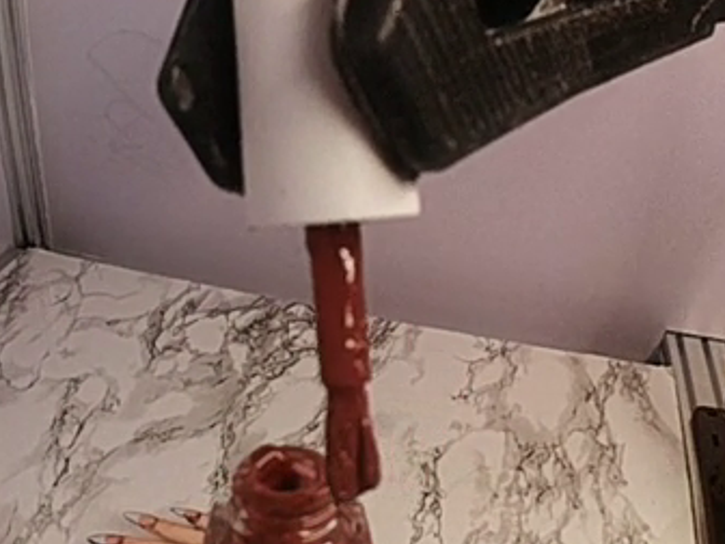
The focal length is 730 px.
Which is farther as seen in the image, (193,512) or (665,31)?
(193,512)

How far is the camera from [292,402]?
0.603m

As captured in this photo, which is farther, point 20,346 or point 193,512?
point 20,346

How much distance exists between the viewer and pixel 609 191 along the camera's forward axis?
2.161ft

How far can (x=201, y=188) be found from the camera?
744 millimetres

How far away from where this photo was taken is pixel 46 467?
51.3cm

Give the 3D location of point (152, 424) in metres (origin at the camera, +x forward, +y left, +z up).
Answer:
(0.564, 0.168, -0.125)

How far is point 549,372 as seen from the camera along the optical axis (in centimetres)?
65.2

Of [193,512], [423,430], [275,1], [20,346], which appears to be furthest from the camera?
[20,346]

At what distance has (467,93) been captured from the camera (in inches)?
2.49

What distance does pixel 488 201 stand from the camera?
2.261 ft

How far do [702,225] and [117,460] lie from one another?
565 mm

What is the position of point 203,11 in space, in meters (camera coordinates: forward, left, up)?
(0.067, 0.015, 0.025)

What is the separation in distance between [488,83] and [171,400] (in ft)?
1.861

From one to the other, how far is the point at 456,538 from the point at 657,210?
1.193 ft

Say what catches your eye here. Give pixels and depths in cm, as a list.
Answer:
- polish-coated brush (342, 361): 6.9 cm
- white cap (303, 57): 6.0 cm
- nails (106, 540): 43.6 cm

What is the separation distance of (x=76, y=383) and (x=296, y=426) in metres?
0.198

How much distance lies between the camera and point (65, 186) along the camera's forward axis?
78.1 centimetres
